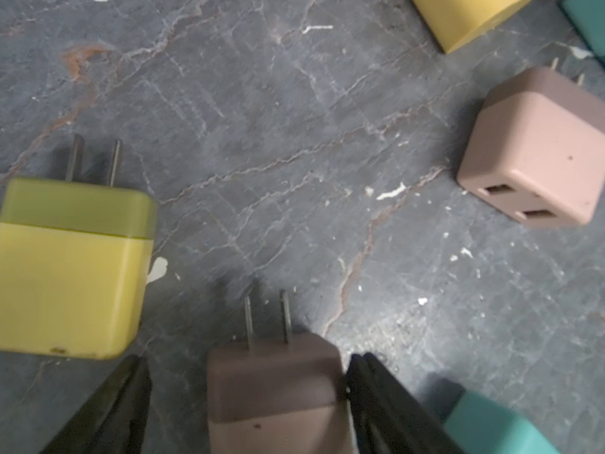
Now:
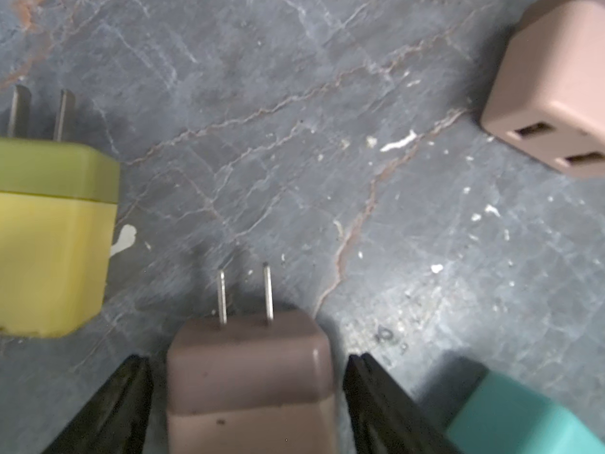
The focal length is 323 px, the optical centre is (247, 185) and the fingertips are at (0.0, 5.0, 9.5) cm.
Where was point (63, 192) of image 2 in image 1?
[118, 231]
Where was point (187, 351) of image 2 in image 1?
[225, 368]
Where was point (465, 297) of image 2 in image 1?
[445, 326]
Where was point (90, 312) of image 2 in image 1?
[132, 337]
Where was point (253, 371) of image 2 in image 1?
[279, 385]
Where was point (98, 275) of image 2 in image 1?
[139, 303]
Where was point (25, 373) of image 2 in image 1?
[61, 393]
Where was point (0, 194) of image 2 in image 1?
[63, 231]
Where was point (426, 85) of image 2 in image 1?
[413, 146]
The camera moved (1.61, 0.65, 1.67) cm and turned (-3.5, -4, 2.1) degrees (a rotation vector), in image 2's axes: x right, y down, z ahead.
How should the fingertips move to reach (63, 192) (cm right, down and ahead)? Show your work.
Match in image 1: (118, 231)
Lens distortion: small
Corrected for the turn = (118, 231) rotated by (3.5, 4, -2.1) degrees = (146, 214)
Parallax in x = 146 - 63 = 83 px
Pixels from centre = 146 - 247 = -101 px
Depth = (focal length × move right - pixels from centre × move ahead) / parallax = (323 × 1.61 - (-101) × 1.67) / 83 = (520.03 - (-168.67)) / 83 = 688.7 / 83 = 8.3 cm
Right of the camera = (x - centre x) × depth / focal length = (63 - 247) × 8.3 / 323 = -4.7 cm
Down from the camera = (y - centre y) × depth / focal length = (192 - 185) × 8.3 / 323 = 0.2 cm
Offset = (right, down, depth) - fingertips = (-4.7, 0.2, 8.3) - (0.0, 5.0, 9.5) = (-4.7, -4.8, -1.2) cm
Between the fingers? no
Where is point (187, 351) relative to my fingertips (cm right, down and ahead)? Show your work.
Match in image 1: (225, 368)
Lens distortion: small
Corrected for the turn = (225, 368) rotated by (3.5, 4, -2.1) degrees = (254, 343)
Parallax in x = 254 - 187 = 67 px
Pixels from centre = 254 - 247 = 7 px
Depth = (focal length × move right - pixels from centre × move ahead) / parallax = (323 × 1.61 - 7 × 1.67) / 67 = (520.03 - 11.69) / 67 = 508.34 / 67 = 7.6 cm
Right of the camera ≈ -1.4 cm
Down from the camera ≈ 3.7 cm
Offset = (right, down, depth) - fingertips = (-1.4, 3.7, 7.6) - (0.0, 5.0, 9.5) = (-1.4, -1.3, -1.9) cm
Between the fingers? no
